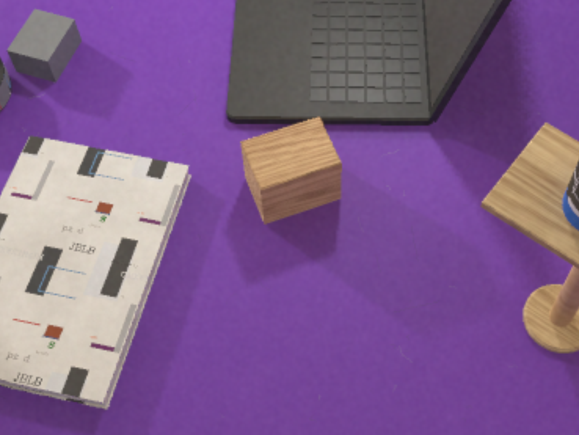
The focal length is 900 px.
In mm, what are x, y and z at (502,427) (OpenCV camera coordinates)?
(175, 172, 740)

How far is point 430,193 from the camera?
0.852 metres

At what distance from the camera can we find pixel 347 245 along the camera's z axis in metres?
0.828

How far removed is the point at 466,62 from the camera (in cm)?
80.1

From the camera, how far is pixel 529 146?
66.3 cm

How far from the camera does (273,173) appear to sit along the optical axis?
2.605 feet

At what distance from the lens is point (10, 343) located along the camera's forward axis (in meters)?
0.774

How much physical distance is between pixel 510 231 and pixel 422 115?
0.146 meters

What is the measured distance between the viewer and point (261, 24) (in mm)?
948

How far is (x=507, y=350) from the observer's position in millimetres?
772

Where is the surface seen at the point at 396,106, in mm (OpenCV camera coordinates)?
(106, -111, 890)

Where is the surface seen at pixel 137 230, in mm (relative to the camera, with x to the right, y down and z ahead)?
(-136, 11, 824)

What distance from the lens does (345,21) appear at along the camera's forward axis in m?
0.947
